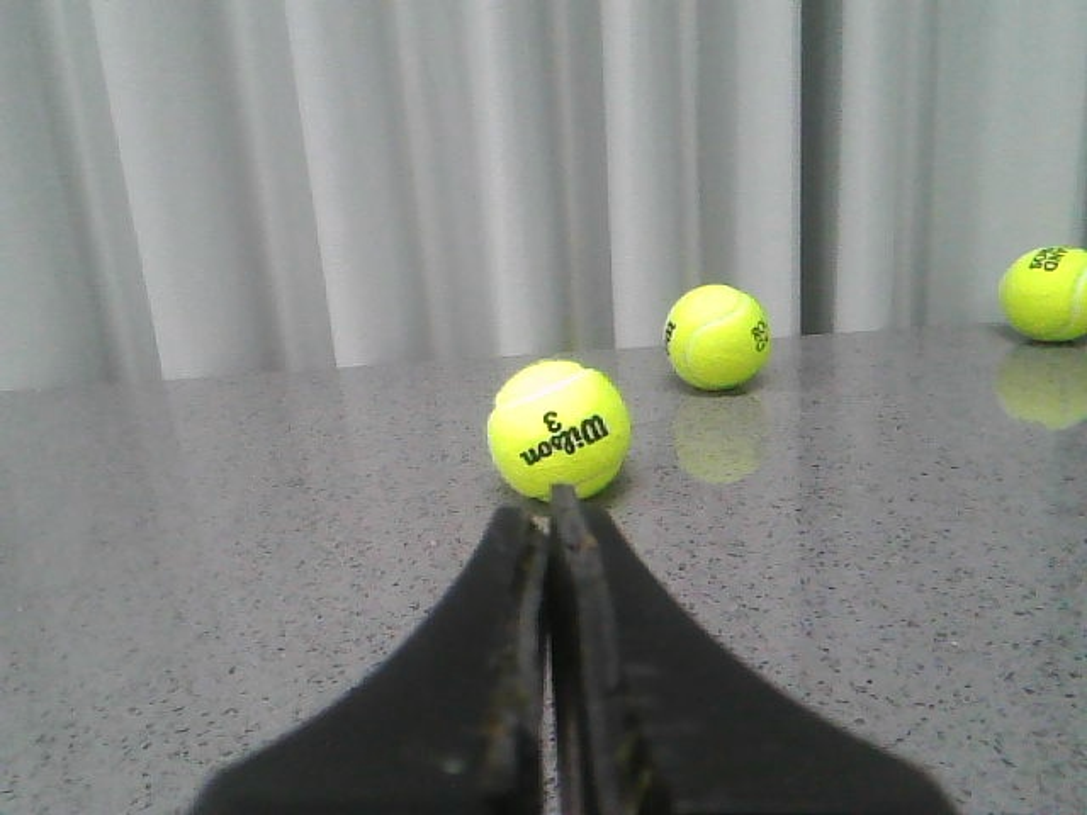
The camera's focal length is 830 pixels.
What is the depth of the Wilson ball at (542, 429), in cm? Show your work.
True size ≈ 6.7 cm
Opposite edges: (488, 429), (630, 429)
Size in the image = 630 - 488 = 142 px
Distance = focal length * true size / size in the image = 830 * 6.7 / 142 = 39.2 cm
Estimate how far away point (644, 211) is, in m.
0.646
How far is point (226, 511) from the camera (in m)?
0.428
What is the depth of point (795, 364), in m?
0.589
